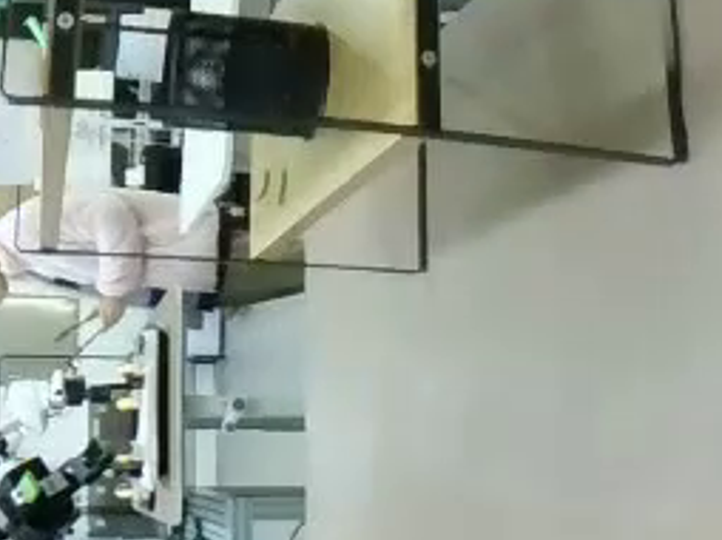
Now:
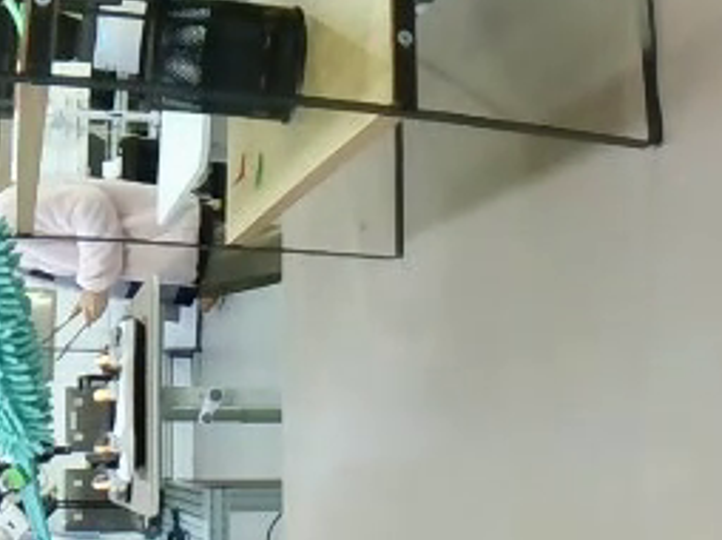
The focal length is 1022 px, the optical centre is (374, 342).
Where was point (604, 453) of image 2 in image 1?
[628, 469]
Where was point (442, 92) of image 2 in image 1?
[466, 109]
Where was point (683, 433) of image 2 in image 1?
[707, 451]
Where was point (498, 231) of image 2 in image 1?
[522, 246]
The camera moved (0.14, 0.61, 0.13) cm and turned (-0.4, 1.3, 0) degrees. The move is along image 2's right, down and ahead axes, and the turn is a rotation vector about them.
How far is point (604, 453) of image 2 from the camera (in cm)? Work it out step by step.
Match in image 1: (628, 469)
Lens distortion: small
Corrected for the turn = (628, 469) rotated by (0.4, -1.3, 0) degrees = (603, 461)
Disparity in y = 461 - 453 = 8 px, too small to triangulate
Estimated depth: about 60.1 cm
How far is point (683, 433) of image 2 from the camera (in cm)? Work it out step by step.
Match in image 1: (707, 451)
Lens distortion: too large to triangulate
Estimated depth: about 52.6 cm
